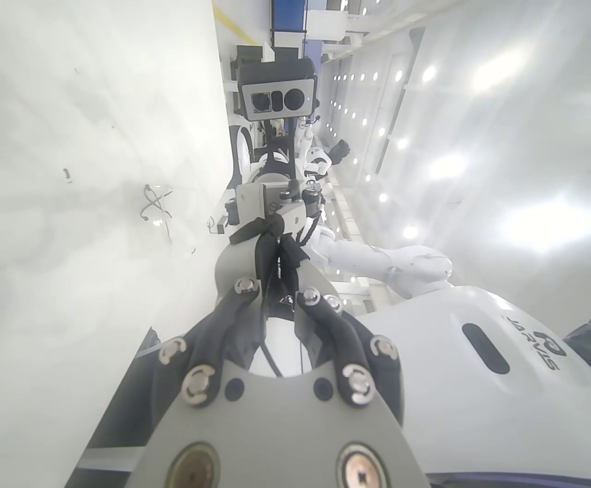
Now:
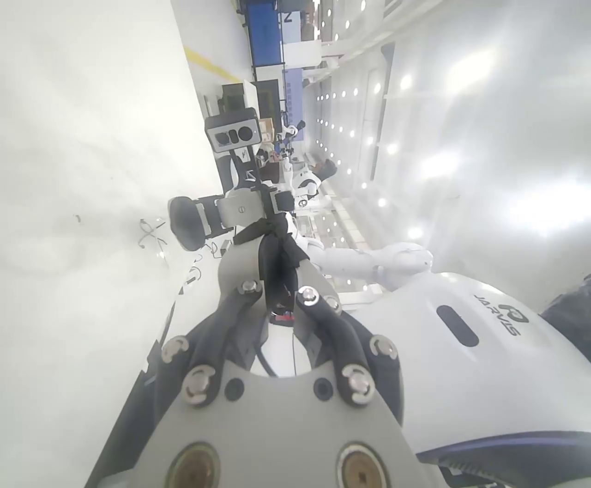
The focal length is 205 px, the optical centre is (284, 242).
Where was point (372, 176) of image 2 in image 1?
[378, 169]
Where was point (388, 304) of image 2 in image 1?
[406, 312]
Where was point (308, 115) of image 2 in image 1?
[322, 95]
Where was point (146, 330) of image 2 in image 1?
[143, 316]
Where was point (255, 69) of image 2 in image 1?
[274, 33]
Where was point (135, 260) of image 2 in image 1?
[135, 235]
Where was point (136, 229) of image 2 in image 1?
[139, 197]
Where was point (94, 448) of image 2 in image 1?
[76, 454]
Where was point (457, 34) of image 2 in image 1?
[493, 28]
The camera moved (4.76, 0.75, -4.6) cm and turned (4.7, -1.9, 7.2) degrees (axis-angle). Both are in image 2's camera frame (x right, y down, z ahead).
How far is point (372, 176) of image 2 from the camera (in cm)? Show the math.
Same point in image 1: (378, 169)
Lens distortion: small
With the camera's turn undone = (378, 169) rotated by (-4.7, 1.9, -7.2) degrees = (375, 175)
Parallax in x = 375 - 372 = 3 px, too small to triangulate
Estimated depth ≈ 559.7 cm
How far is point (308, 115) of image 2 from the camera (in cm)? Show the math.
Same point in image 1: (322, 95)
Lens distortion: small
With the camera's turn undone = (322, 95) rotated by (-4.7, 1.9, -7.2) degrees = (310, 115)
Parallax in x = 310 - 308 = 2 px, too small to triangulate
Estimated depth ≈ 629.6 cm
